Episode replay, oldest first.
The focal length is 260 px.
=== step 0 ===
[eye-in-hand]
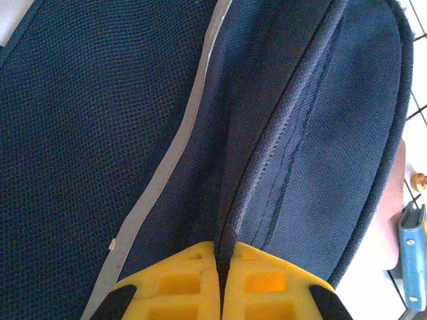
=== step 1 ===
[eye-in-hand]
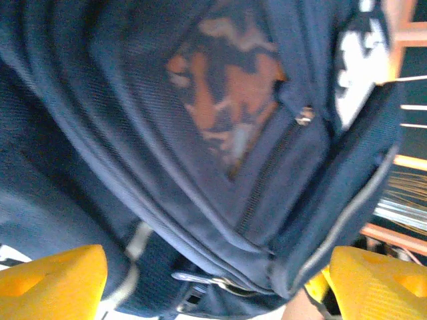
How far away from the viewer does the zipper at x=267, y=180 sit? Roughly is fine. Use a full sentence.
Seen from the camera, the zipper at x=267, y=180 lies at a depth of 177 mm.

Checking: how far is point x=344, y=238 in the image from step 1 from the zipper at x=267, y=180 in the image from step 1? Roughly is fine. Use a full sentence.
The segment joining point x=344, y=238 in the image from step 1 and the zipper at x=267, y=180 in the image from step 1 has a length of 136 mm.

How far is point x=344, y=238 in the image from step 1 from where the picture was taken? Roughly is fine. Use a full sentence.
Measured from the camera, point x=344, y=238 in the image from step 1 is 256 mm away.

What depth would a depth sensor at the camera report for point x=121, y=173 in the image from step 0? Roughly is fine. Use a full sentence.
The camera depth at point x=121, y=173 in the image from step 0 is 129 mm.

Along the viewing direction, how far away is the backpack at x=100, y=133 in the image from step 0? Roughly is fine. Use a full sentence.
Looking through the camera, the backpack at x=100, y=133 in the image from step 0 is about 130 mm away.

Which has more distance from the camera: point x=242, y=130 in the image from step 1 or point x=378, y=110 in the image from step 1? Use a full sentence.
Comparing how far point x=378, y=110 in the image from step 1 and point x=242, y=130 in the image from step 1 are from the camera, the farther is point x=378, y=110 in the image from step 1.

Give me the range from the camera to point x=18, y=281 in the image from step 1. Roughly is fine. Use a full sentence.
Looking through the camera, point x=18, y=281 in the image from step 1 is about 71 mm away.

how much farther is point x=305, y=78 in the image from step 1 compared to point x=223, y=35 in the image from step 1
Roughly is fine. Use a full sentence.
The extra depth of point x=305, y=78 in the image from step 1 over point x=223, y=35 in the image from step 1 is 48 mm.

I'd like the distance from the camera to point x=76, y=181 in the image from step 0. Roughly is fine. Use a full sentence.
The camera depth at point x=76, y=181 in the image from step 0 is 128 mm.

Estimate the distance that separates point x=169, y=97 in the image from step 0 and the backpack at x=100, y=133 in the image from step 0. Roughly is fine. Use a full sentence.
The Euclidean distance from point x=169, y=97 in the image from step 0 to the backpack at x=100, y=133 in the image from step 0 measures 39 mm.

